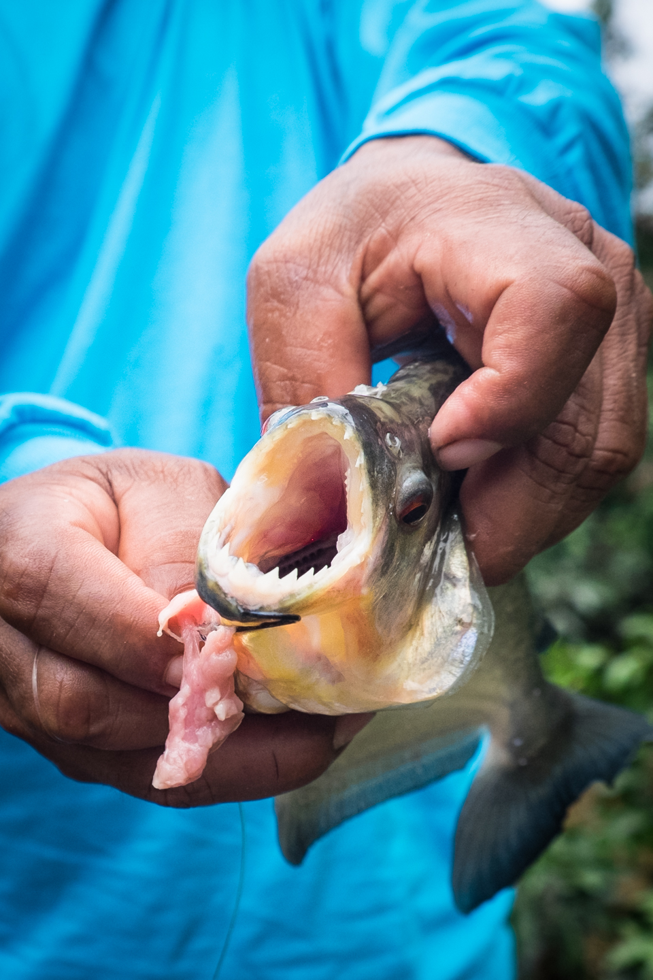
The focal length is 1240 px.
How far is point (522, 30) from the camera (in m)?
0.446
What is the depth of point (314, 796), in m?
0.441
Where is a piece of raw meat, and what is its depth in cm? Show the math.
Location: (198, 692)
Opposite edges: (191, 782), (197, 594)
Span in pixels = sqrt((197 - 191)**2 + (782 - 594)**2) = 188 px
Physical span ~ 4.8 cm
Distance = focal length * physical span / span in pixels = 1240 * 4.8 / 188 = 31.7 cm
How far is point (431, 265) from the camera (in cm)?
35.1
